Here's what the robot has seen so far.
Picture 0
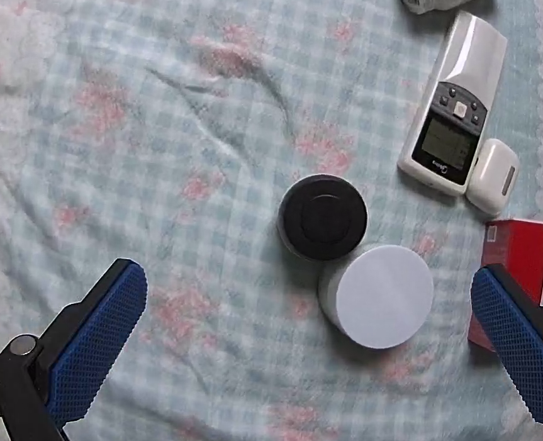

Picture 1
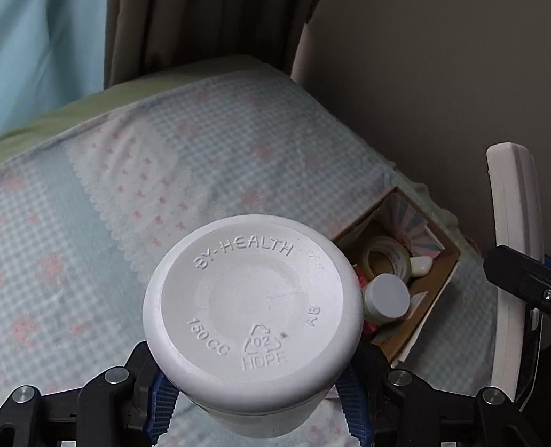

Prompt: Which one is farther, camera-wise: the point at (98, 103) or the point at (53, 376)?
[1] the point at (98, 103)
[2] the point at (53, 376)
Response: 1

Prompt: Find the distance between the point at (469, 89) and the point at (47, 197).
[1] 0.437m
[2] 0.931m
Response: 2

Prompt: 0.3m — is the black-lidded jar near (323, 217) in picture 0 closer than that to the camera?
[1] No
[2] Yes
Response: 2

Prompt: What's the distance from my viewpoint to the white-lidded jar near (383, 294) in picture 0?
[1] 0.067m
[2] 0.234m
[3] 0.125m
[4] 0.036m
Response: 2

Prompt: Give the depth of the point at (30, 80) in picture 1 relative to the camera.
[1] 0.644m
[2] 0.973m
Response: 1

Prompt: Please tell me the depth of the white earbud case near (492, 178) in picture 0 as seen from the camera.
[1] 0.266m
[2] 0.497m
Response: 1

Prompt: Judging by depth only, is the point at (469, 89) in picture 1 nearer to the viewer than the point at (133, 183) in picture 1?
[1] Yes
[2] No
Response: 2

